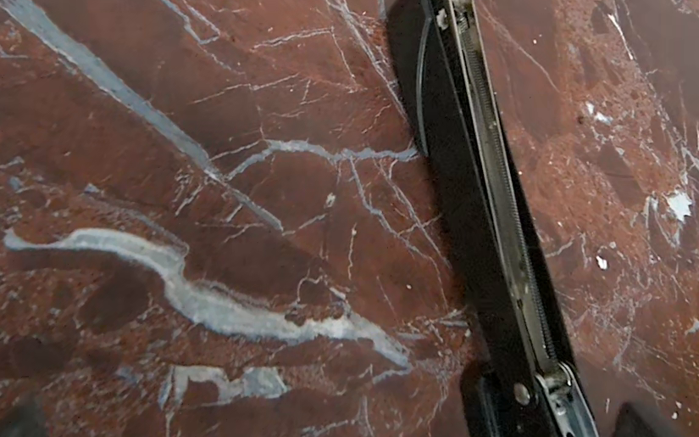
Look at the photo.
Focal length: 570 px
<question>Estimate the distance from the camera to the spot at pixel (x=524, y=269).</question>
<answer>It's 20.3 cm away.</answer>
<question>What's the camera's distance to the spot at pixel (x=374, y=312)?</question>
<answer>Maybe 19.9 cm.</answer>
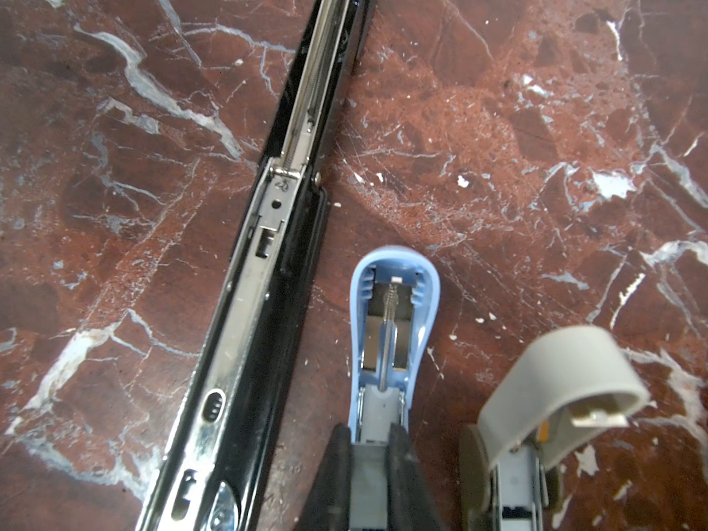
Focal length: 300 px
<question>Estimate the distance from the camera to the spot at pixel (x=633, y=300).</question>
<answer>It's 13.6 cm away.</answer>
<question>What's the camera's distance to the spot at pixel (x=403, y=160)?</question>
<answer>Maybe 15.5 cm.</answer>
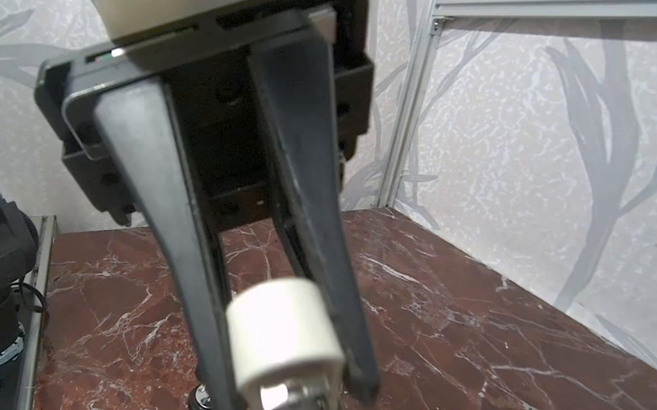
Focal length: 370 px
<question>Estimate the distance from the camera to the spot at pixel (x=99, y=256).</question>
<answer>It's 50.4 cm away.</answer>
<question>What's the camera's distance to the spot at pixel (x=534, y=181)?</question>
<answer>Maybe 72.6 cm.</answer>
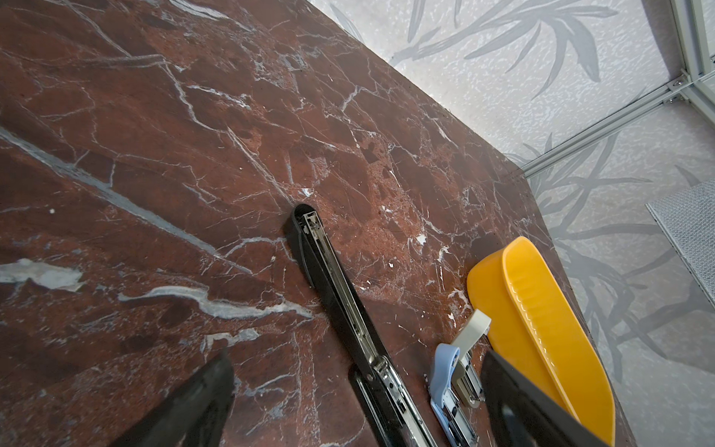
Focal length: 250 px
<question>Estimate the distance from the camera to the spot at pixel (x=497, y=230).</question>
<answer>It's 51.5 cm away.</answer>
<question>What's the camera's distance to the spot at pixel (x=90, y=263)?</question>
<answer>Maybe 14.9 cm.</answer>
